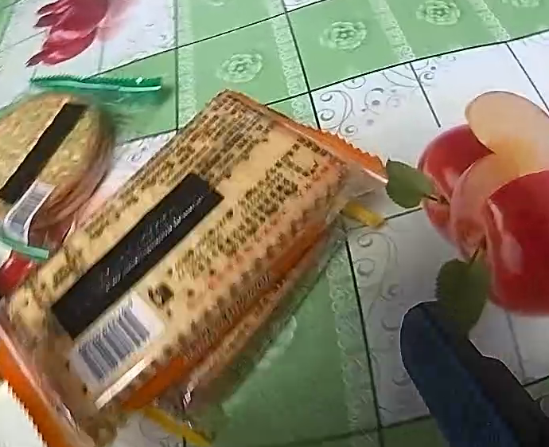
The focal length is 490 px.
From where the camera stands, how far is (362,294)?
0.510 ft

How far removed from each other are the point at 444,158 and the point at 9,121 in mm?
199

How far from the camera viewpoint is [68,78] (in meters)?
0.22

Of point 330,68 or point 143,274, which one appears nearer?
point 143,274

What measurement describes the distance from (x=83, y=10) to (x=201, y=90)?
13.3 cm

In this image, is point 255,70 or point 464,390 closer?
point 464,390

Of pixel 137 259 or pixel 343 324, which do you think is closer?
pixel 137 259

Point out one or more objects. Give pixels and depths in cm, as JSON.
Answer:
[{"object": "round cracker pack", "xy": [40, 159], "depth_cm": 19.3}, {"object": "orange-wrapped cracker pack", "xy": [183, 259], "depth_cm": 12.9}, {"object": "green fruit-print cloth", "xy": [422, 12], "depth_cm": 20.9}]

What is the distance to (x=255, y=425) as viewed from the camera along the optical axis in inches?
5.61

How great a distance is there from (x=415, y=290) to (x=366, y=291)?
0.053 feet

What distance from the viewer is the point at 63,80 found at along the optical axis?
0.730 feet

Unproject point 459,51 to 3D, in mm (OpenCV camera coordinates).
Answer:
(83, -71, 193)

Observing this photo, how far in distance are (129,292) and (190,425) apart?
47mm

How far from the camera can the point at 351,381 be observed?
0.468 ft

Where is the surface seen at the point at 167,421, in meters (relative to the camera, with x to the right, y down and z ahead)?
(-0.030, 0.061, 0.138)

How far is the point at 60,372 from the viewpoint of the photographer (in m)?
0.12

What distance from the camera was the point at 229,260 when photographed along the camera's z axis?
0.13 meters

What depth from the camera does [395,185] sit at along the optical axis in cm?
17.1
